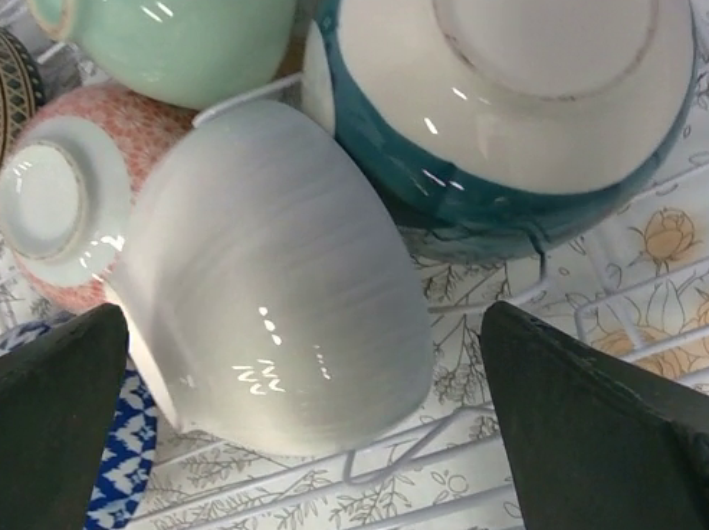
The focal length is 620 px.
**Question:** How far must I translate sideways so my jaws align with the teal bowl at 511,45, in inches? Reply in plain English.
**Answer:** Compared with the fingertips, the teal bowl at 511,45 sits off to the side by 1.9 in right.

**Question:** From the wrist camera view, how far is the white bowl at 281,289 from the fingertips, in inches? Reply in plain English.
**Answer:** The straight-line distance between the gripper tips and the white bowl at 281,289 is 0.4 in.

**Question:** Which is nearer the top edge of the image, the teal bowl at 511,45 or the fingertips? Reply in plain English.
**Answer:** The teal bowl at 511,45 is closer to the top edge than the fingertips.

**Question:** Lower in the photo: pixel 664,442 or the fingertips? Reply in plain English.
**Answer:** In the photo, pixel 664,442 appears lower than the fingertips.

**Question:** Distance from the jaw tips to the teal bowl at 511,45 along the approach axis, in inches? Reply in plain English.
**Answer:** The forward distance from the fingertips along the gripper's pointing direction to the teal bowl at 511,45 is 1.8 in.

